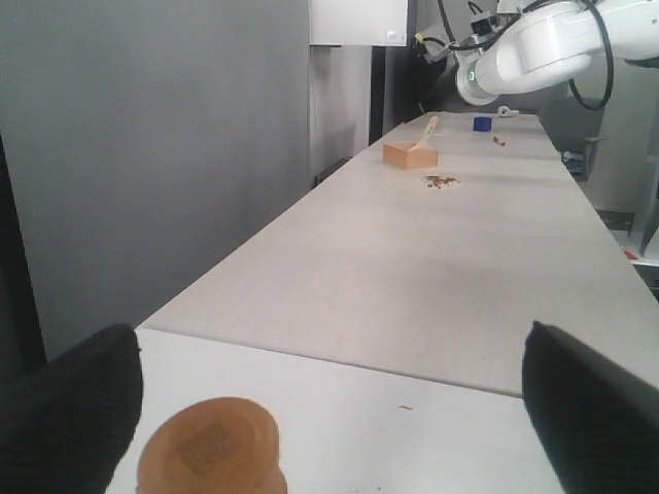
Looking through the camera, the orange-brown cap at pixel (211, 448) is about 142 mm away.
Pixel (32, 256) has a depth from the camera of 925 mm.
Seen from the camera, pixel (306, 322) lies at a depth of 668 mm.
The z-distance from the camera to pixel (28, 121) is 864 mm.
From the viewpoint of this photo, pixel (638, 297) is 720 mm away.
